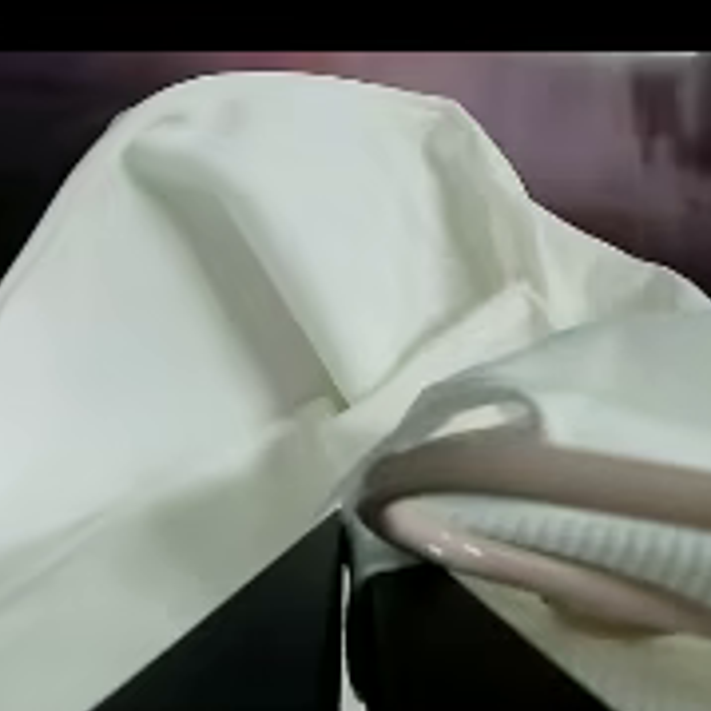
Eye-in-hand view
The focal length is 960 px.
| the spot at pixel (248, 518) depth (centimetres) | 30.3 |
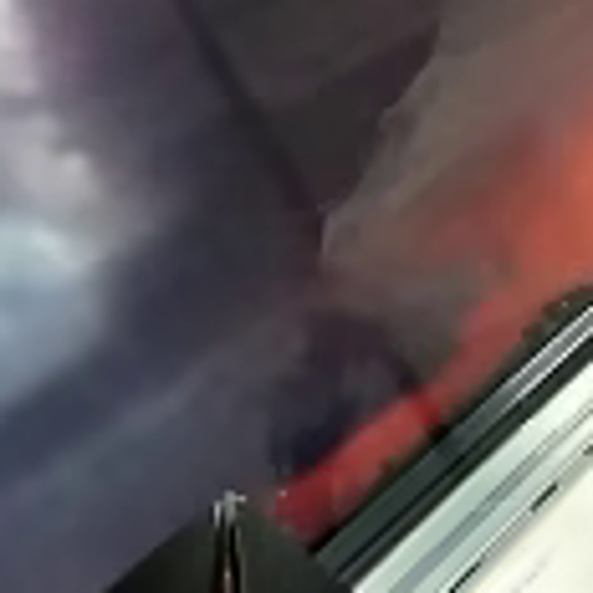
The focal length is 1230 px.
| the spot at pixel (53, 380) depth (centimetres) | 50.9 |
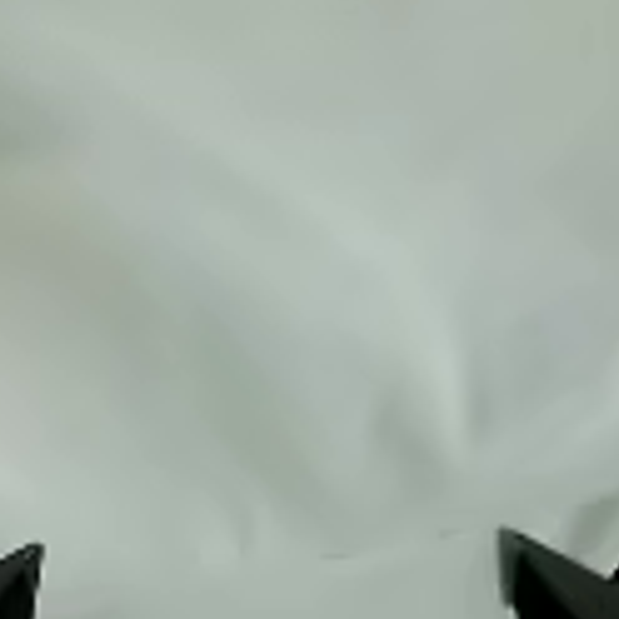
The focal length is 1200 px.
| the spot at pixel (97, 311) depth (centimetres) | 23.8 |
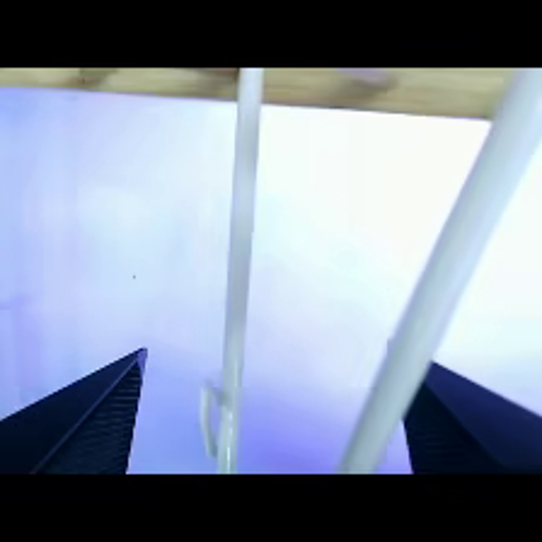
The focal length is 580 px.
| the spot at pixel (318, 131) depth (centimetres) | 21.1 |
